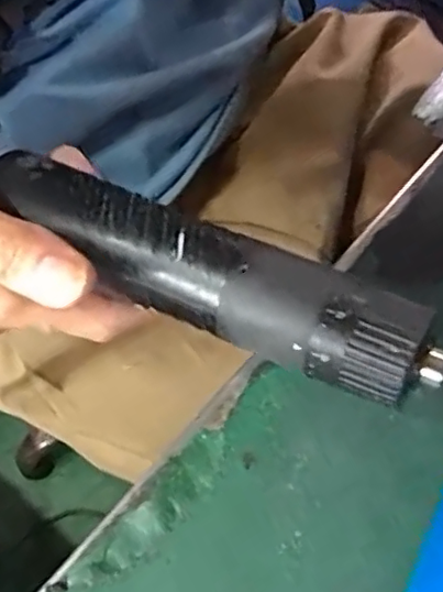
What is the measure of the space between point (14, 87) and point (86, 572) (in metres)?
0.228

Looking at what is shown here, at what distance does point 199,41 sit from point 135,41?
0.127ft

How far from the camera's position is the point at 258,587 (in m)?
0.190

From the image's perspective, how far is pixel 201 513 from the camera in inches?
7.99

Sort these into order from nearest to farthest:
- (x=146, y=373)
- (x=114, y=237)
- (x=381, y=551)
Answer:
(x=381, y=551) < (x=114, y=237) < (x=146, y=373)

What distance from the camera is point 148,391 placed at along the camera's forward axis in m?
0.362

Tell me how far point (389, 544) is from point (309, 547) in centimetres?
2.5

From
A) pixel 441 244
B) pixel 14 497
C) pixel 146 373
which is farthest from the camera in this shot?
pixel 14 497

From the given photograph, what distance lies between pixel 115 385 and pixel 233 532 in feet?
0.583

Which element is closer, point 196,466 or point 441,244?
point 196,466

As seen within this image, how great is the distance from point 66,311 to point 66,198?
0.127 ft

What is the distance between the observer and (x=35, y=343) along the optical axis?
0.347 metres

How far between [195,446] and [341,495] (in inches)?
2.01

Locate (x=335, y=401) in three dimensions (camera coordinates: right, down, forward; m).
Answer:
(0.039, 0.036, 0.215)

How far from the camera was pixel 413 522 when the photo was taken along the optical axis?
0.195 metres

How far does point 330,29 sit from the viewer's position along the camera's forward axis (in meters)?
0.409

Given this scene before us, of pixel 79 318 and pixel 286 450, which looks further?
pixel 79 318

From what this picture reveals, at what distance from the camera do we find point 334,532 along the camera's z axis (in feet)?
0.645

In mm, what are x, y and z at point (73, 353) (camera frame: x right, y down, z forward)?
(-80, 32, 357)

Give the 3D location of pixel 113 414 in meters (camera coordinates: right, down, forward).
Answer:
(-0.060, 0.066, 0.361)

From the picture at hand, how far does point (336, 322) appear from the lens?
187 millimetres

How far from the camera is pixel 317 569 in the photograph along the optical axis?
0.626 feet
